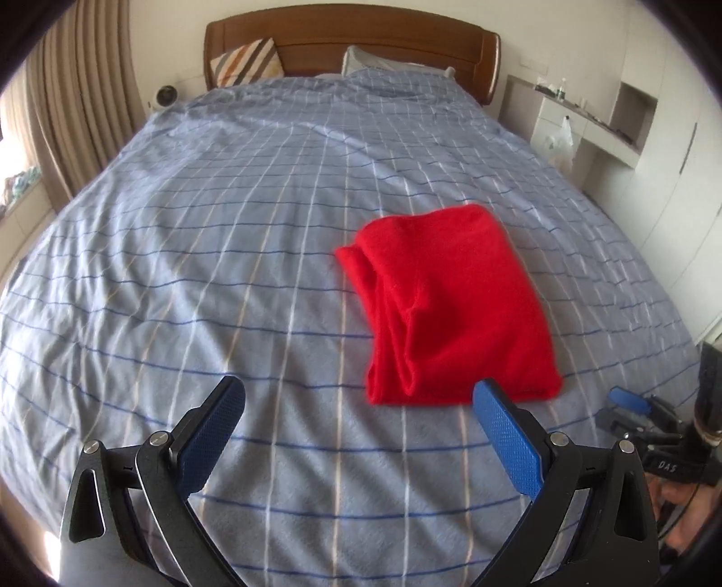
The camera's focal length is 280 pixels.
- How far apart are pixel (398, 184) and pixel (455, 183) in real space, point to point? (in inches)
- 4.2 in
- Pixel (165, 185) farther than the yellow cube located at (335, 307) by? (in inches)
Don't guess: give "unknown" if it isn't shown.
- unknown
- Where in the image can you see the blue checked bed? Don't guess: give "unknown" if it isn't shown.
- (226, 252)
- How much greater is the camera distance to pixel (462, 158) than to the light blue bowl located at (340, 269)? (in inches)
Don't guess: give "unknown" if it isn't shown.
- unknown
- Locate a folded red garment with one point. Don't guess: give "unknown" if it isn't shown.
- (455, 311)
